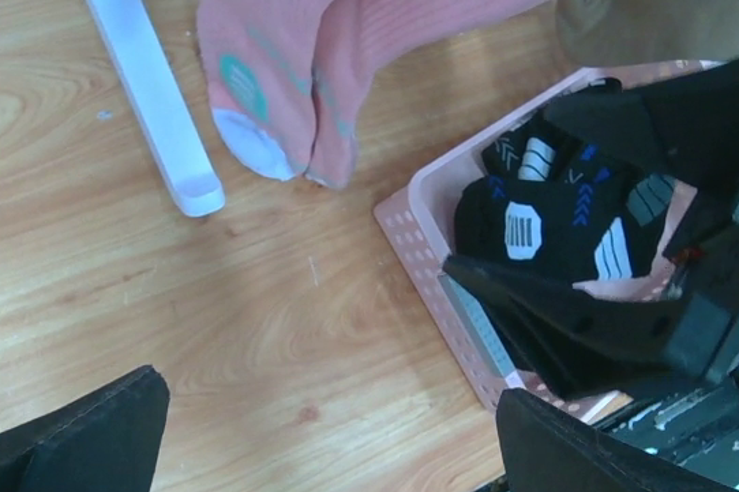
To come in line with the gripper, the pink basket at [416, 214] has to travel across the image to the left.
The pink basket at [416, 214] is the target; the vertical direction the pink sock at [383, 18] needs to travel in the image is down.
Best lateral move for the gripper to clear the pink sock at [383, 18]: left.
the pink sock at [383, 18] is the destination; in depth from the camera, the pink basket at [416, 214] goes closer
